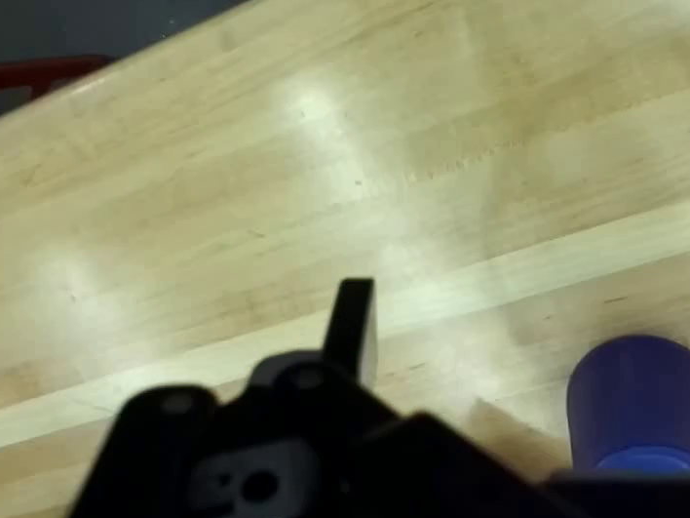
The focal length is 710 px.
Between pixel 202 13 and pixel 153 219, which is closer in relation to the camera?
pixel 153 219

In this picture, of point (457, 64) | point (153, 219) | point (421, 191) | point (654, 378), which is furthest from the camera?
point (153, 219)

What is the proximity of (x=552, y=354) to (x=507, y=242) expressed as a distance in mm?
67

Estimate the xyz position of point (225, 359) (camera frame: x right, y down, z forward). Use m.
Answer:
(-0.072, 0.062, 0.459)

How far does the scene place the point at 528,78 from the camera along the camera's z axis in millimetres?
349

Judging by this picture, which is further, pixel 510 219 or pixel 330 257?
pixel 330 257

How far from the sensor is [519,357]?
390 millimetres

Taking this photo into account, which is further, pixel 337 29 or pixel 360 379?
pixel 337 29

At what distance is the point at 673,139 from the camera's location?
0.33 meters

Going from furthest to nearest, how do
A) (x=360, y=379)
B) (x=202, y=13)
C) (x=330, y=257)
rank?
(x=202, y=13) → (x=330, y=257) → (x=360, y=379)

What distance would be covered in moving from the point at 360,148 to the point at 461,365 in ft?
0.44

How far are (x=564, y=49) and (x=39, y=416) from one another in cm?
42.1

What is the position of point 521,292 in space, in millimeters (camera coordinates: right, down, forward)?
(96, 18, 379)

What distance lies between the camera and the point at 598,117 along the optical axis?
0.34 metres

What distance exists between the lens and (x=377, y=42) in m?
0.37

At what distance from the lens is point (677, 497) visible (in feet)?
0.29

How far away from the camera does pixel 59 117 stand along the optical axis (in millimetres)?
451

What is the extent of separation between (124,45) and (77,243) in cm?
126.8

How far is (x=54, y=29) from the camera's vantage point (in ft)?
5.45

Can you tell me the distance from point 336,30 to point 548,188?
0.14 m

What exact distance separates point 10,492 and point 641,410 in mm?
455

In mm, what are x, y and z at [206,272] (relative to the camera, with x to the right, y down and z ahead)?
(-82, 8, 447)

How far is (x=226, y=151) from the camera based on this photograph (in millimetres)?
418
